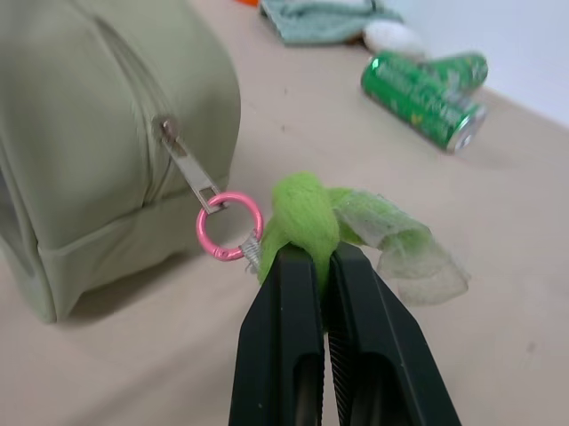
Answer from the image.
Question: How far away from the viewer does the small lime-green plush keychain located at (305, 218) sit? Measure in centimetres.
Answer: about 8.3 centimeters

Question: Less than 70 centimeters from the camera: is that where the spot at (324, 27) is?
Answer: yes

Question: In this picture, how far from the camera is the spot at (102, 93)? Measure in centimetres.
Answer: about 12.0 centimeters

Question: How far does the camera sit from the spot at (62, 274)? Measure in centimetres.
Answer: about 13.7 centimeters

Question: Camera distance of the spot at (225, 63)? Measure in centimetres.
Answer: about 15.3 centimeters

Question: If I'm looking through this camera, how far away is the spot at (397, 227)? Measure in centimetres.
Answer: about 9.9 centimeters

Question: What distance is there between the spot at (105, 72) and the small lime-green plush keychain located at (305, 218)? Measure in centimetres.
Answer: about 9.2 centimeters

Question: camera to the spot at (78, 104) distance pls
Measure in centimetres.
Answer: about 11.6 centimeters

